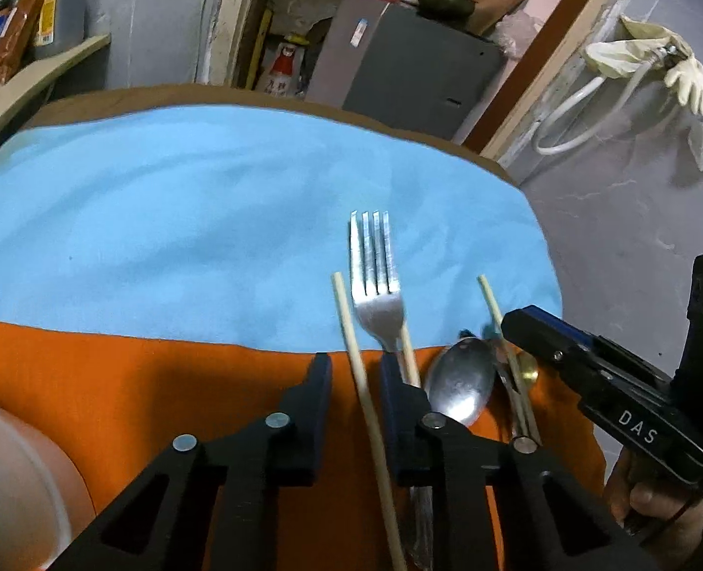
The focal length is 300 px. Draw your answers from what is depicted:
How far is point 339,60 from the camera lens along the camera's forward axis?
865mm

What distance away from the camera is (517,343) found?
5.77 inches

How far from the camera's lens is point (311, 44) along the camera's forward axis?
3.642 feet

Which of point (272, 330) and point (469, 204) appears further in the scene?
point (469, 204)

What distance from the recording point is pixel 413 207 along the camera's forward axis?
18.3 centimetres

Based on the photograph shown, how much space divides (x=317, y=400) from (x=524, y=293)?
0.582 feet

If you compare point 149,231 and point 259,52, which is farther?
point 259,52

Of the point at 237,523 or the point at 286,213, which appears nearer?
the point at 237,523

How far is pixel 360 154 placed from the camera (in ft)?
0.595

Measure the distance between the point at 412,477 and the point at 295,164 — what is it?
15.7 cm

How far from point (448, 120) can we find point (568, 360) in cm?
112.2

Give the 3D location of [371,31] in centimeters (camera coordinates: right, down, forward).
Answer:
(5.7, -74.9, 66.3)

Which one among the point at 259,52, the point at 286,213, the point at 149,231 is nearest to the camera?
the point at 149,231

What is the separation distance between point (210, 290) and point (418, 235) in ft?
0.396

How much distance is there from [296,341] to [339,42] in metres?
1.165

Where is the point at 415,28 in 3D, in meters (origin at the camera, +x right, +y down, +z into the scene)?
(0.188, -0.758, 0.640)

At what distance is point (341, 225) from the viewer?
0.518 feet

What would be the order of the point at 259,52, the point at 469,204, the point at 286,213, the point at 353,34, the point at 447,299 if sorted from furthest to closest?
the point at 259,52 → the point at 353,34 → the point at 469,204 → the point at 447,299 → the point at 286,213

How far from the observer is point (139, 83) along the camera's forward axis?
0.369 metres

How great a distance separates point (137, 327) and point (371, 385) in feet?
0.335

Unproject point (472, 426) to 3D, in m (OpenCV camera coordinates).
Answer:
(0.060, 0.071, 0.131)

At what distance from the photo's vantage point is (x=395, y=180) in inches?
7.32

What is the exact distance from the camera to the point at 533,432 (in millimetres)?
141
